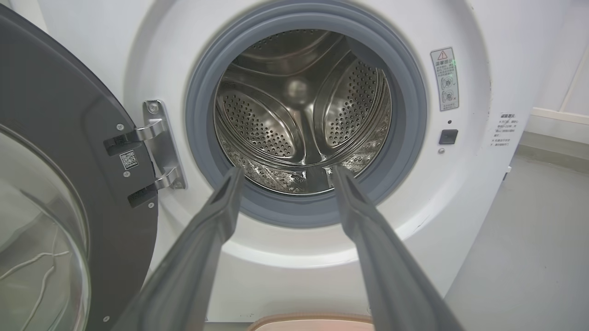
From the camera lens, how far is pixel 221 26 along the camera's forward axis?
0.264m

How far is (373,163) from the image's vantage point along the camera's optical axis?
0.414 m

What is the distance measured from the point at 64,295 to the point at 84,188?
0.375ft

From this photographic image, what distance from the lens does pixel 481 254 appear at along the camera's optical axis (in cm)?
69.3

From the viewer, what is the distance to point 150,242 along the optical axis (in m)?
0.316

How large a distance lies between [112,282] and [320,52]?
2.129 feet

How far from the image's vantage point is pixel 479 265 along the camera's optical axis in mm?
659

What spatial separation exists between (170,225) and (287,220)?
20.0 centimetres

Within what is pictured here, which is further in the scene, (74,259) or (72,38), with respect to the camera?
(72,38)

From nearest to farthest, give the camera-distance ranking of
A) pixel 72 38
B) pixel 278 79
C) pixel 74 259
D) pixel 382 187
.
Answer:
pixel 74 259, pixel 72 38, pixel 382 187, pixel 278 79

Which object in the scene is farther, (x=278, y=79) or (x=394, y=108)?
(x=278, y=79)

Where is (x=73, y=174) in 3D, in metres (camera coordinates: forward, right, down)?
(0.225, -0.226, 0.016)

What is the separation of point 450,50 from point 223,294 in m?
0.580

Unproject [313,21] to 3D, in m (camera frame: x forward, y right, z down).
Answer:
(0.259, 0.024, -0.160)

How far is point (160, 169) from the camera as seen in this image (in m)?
0.348

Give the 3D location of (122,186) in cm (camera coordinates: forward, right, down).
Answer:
(27.2, -20.8, 3.4)

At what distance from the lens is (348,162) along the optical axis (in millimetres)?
716

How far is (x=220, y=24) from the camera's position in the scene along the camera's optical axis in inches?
10.35

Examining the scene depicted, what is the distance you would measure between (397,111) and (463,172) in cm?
13.8

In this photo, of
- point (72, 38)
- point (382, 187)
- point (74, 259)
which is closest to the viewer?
point (74, 259)

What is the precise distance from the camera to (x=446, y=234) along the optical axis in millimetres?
388

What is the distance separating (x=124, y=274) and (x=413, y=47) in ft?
1.547
